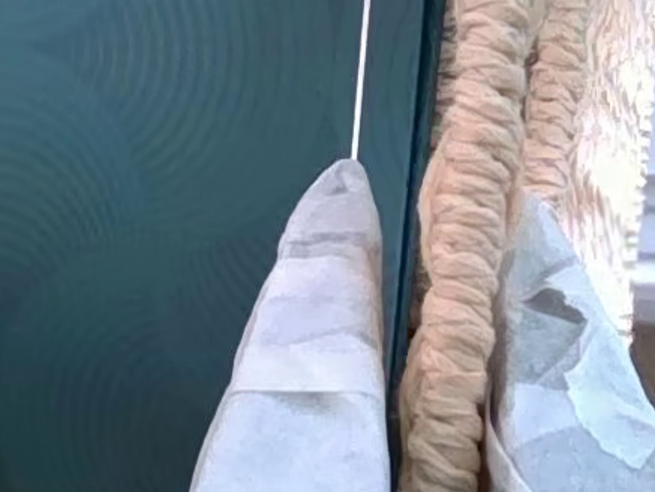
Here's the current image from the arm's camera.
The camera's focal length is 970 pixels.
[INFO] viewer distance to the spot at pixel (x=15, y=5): 192 mm
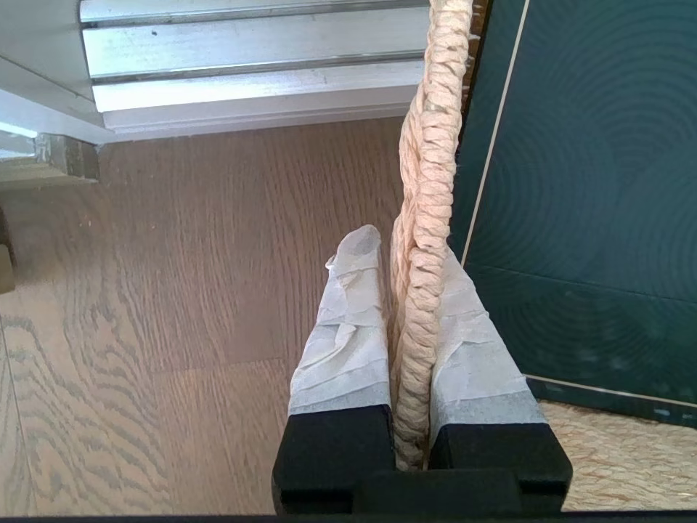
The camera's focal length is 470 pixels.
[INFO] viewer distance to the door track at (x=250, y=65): 385 mm
